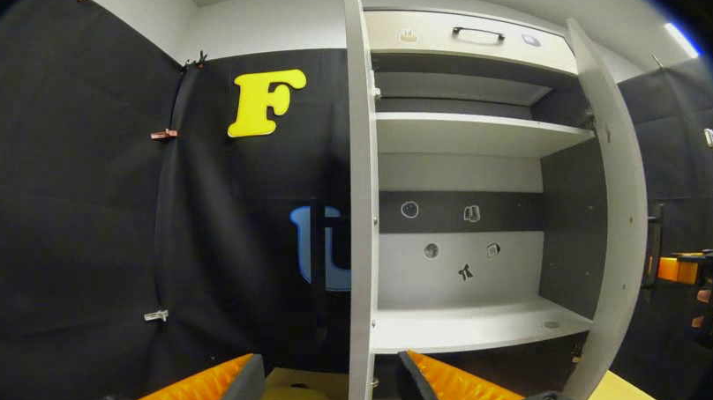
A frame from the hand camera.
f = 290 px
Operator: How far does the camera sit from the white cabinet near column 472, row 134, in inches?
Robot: 21.7 inches from the camera.
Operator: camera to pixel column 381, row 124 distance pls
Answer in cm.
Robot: 51.8 centimeters.
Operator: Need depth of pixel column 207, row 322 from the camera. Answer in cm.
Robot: Roughly 81.8 centimeters from the viewpoint.
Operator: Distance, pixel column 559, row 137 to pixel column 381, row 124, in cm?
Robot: Just about 40.7 centimeters.
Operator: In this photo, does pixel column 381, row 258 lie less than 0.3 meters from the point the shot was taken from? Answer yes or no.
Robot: no
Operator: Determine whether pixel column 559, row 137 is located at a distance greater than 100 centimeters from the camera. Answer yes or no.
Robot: no
